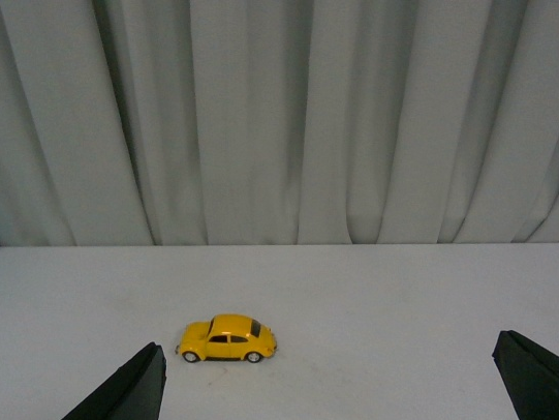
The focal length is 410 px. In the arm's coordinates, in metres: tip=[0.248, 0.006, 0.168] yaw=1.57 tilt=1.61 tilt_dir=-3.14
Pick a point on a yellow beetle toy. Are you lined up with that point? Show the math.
Yellow beetle toy: pixel (225, 339)
Where the gripper would land if lowered straight down: below the image
Offset right in the image ~ -0.066 m
Offset up in the image ~ 0.245 m
Image right, in the arm's axes = (cos(yaw), sin(yaw)) = (cos(1.57), sin(1.57)) = (0.001, 1.000)
Image up, in the arm's axes = (-sin(yaw), cos(yaw)) = (-1.000, 0.001)
Move = offset right * image right + offset up * image up = -0.066 * (0.001, 1.000) + 0.245 * (-1.000, 0.001) = (-0.245, -0.066) m
New position = tip + move = (0.248, 0.006) + (-0.245, -0.066) = (0.003, -0.060) m
Length of the move = sqrt((-0.245)**2 + (-0.066)**2) = 0.254 m
Lined up (within 0.02 m)? 0.254 >= 0.02, so no
